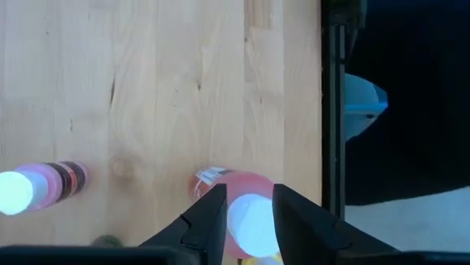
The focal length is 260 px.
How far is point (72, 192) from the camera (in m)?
0.22
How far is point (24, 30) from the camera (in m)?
0.25
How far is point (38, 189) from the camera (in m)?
0.17
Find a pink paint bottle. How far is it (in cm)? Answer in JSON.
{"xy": [28, 188], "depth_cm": 16.2}
